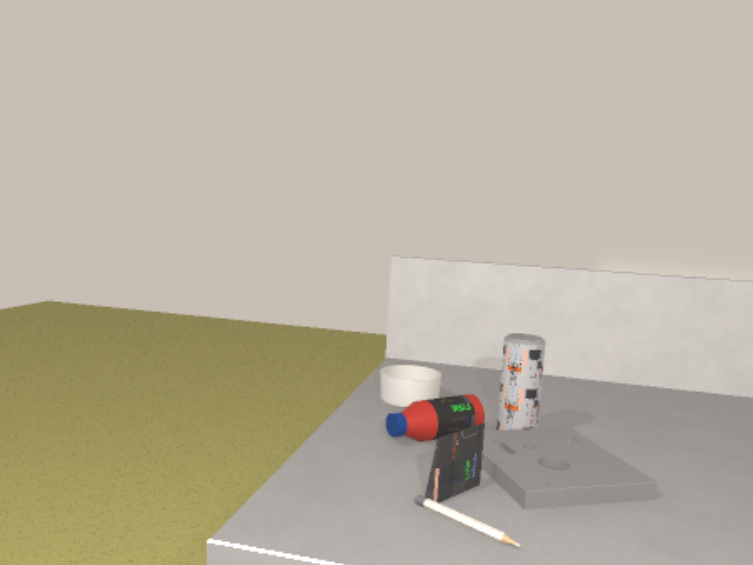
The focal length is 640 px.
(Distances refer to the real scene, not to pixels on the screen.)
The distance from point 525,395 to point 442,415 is 11.5 cm.
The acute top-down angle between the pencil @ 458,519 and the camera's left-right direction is 43 deg.
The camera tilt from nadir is 83 deg.
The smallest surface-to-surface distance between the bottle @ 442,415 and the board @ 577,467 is 1.2 cm.
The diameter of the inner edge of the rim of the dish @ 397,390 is 8.9 cm.
